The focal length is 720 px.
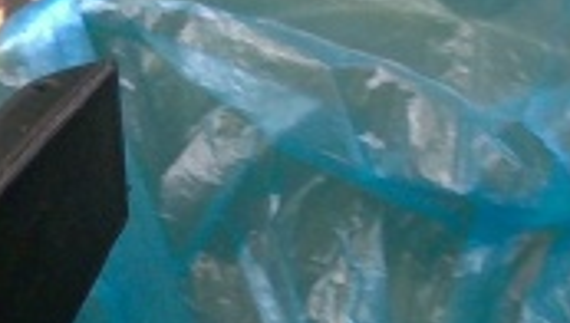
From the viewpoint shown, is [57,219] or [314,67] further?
[314,67]

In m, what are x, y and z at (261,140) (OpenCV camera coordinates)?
(-0.006, -0.007, 0.210)

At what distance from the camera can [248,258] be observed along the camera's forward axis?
0.227 m

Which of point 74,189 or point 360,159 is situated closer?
point 74,189

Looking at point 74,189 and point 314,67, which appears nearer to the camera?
point 74,189

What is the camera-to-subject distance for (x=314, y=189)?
0.720ft

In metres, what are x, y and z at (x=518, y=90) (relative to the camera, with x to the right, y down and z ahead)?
(0.064, -0.019, 0.191)

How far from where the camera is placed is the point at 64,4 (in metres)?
0.191

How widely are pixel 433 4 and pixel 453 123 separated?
1.34 inches

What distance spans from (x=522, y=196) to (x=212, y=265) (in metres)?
0.095

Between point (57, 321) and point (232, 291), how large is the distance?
0.147 metres

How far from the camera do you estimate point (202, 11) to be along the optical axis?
0.647 feet

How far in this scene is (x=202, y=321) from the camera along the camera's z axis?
0.232 metres

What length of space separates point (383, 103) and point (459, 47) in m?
0.026

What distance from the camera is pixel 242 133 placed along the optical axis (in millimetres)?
209

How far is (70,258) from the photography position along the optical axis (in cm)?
8.7

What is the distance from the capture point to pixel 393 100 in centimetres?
20.2

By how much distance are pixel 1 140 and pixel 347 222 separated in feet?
0.508

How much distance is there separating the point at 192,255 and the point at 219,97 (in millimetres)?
51

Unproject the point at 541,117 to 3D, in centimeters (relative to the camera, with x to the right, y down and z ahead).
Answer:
(6.9, -1.2, 18.7)

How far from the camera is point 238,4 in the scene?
198mm
